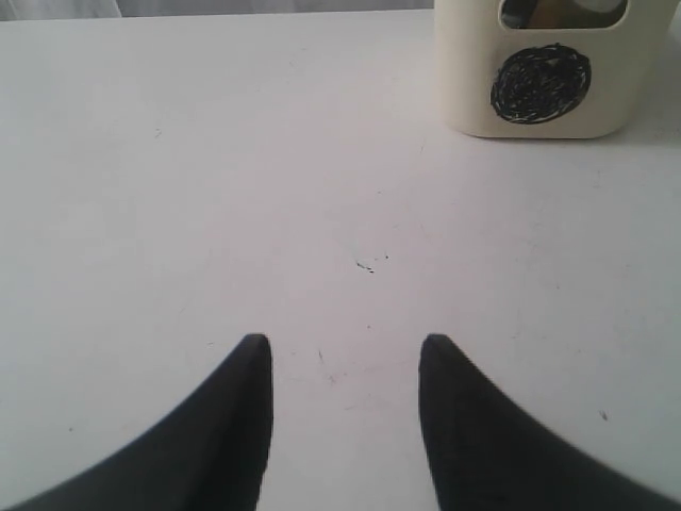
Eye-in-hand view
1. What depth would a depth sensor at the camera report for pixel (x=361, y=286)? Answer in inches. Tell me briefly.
12.2 inches from the camera.
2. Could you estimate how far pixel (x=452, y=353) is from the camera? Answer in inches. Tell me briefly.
Roughly 4.1 inches from the viewpoint.
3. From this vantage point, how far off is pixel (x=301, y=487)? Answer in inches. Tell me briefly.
The depth is 8.9 inches.
